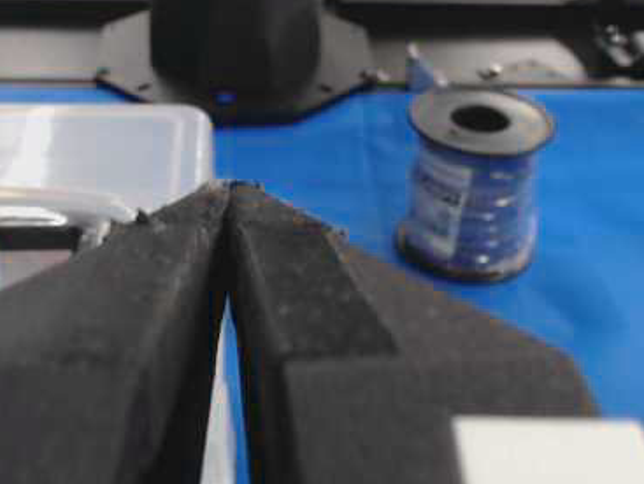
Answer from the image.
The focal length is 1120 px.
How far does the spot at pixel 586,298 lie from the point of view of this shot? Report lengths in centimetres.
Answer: 11.8 cm
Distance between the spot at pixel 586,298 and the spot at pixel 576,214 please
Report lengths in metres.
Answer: 0.573 m
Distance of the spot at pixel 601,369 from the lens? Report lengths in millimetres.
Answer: 115 mm
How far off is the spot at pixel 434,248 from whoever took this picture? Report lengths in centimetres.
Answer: 60.3 cm
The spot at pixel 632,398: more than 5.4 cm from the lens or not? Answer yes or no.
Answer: yes
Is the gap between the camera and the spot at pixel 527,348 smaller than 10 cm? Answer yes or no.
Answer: yes
